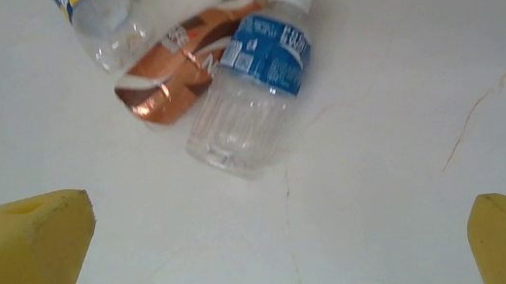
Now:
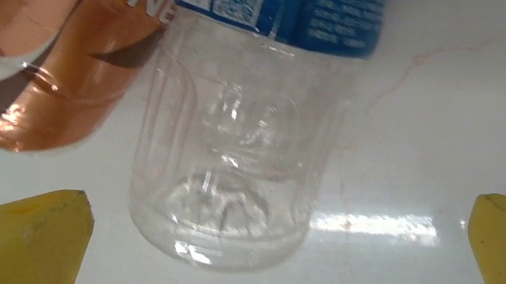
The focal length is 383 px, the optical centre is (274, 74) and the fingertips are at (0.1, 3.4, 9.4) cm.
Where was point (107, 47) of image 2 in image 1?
[190, 82]
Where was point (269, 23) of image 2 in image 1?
[252, 71]
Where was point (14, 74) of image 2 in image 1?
[152, 86]
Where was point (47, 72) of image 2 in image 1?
[165, 88]
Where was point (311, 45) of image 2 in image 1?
[268, 81]
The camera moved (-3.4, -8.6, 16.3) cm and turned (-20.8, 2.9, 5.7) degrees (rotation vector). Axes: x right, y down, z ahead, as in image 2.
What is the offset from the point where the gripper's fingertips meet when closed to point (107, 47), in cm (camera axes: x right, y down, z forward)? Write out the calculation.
Same point in image 1: (190, 82)
Lens distortion: small
With the camera's turn undone = (190, 82) rotated by (20.8, -2.9, -5.7) degrees = (158, -53)
Parallax in y = -53 − 47 = -100 px
Pixels from centre = -53 − 74 = -127 px
Depth = (focal length × move down − pixels from centre × move ahead) ÷ parallax = (383 × (-8.6) − (-127) × 16.3) ÷ (-100) = (-3293.8 − (-2070.1)) ÷ (-100) = -1223.7 ÷ (-100) = 12.2 cm
Right of the camera = (x − centre x) × depth ÷ focal length = (107 − 274) × 12.2 ÷ 383 = -5.3 cm
Down from the camera = (y − centre y) × depth ÷ focal length = (47 − 74) × 12.2 ÷ 383 = -0.9 cm
Offset = (right, down, depth) − fingertips = (-5.3, -0.9, 12.2) − (0.1, 3.4, 9.4) = (-5.4, -4.3, 2.8) cm
If I closed now, would that point be between the fingertips? no
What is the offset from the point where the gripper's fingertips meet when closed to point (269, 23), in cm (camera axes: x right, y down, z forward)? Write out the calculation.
Same point in image 1: (252, 71)
Lens distortion: small
With the camera's turn undone = (252, 71) rotated by (20.8, -2.9, -5.7) degrees = (222, -72)
Parallax in y = -72 − 23 = -95 px
Pixels from centre = -72 − 74 = -146 px
Depth = (focal length × move down − pixels from centre × move ahead) ÷ parallax = (383 × (-8.6) − (-146) × 16.3) ÷ (-95) = (-3293.8 − (-2379.8)) ÷ (-95) = -914 ÷ (-95) = 9.6 cm
Right of the camera = (x − centre x) × depth ÷ focal length = (269 − 274) × 9.6 ÷ 383 = -0.1 cm
Down from the camera = (y − centre y) × depth ÷ focal length = (23 − 74) × 9.6 ÷ 383 = -1.3 cm
Offset = (right, down, depth) − fingertips = (-0.1, -1.3, 9.6) − (0.1, 3.4, 9.4) = (-0.2, -4.7, 0.2) cm
If I closed now, would that point be between the fingertips? no
